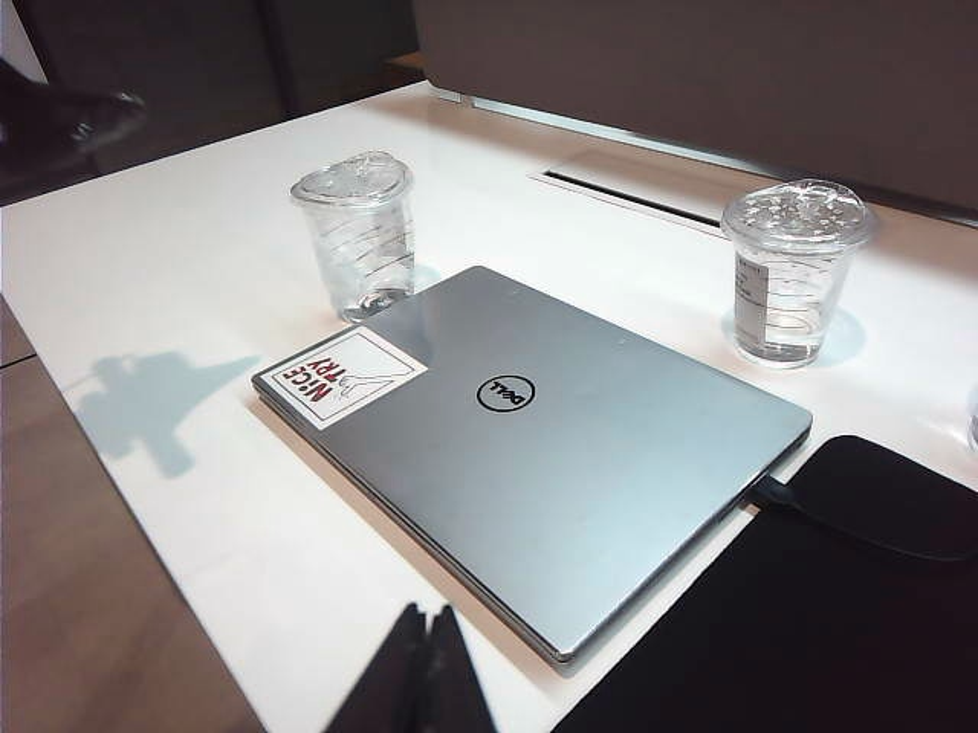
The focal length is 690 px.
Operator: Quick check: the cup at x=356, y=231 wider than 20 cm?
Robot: nope
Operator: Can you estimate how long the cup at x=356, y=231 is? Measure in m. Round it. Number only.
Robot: 0.12
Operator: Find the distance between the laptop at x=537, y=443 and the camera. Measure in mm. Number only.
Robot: 432
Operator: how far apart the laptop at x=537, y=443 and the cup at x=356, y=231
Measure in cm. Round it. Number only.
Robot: 24
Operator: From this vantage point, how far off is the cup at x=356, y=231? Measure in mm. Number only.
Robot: 548
